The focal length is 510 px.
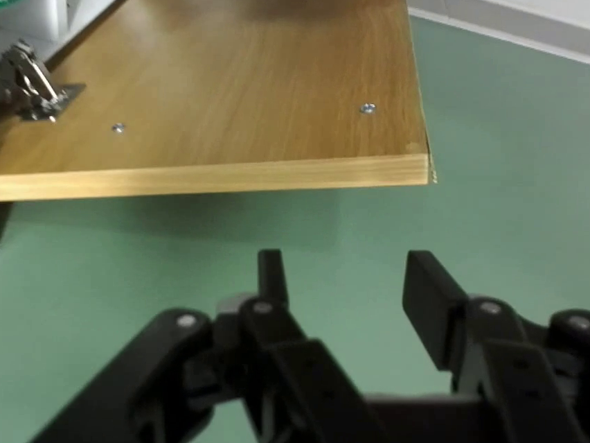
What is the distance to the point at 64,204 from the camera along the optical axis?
38.6 centimetres

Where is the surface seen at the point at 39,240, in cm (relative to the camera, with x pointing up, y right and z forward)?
(-1.4, -18.7, 35.6)

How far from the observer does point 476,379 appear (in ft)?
0.356

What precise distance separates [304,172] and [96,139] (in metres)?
0.146

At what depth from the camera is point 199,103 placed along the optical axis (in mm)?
347

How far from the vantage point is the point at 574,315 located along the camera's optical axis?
0.126m

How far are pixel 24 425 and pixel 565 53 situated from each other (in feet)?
3.096

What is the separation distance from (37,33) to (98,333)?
0.973 feet

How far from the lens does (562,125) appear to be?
69.4cm

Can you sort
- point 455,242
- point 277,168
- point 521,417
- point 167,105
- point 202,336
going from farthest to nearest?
point 455,242 → point 167,105 → point 277,168 → point 202,336 → point 521,417

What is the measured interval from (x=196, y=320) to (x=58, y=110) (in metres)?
0.305

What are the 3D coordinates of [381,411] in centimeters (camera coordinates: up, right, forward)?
(-3.4, 1.5, 9.3)

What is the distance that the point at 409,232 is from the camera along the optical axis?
0.465 meters

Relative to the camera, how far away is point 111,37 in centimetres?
47.3

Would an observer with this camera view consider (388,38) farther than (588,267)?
No

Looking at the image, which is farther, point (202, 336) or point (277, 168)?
point (277, 168)

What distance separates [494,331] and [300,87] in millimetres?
257

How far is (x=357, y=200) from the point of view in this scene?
0.478 meters

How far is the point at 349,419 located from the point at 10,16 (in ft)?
1.600

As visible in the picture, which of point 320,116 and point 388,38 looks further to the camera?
point 388,38

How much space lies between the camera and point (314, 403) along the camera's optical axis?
0.281 feet

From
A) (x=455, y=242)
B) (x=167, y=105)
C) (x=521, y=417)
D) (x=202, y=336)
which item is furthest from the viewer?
(x=455, y=242)

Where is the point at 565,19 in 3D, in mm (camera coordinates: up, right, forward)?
(369, 491, 984)
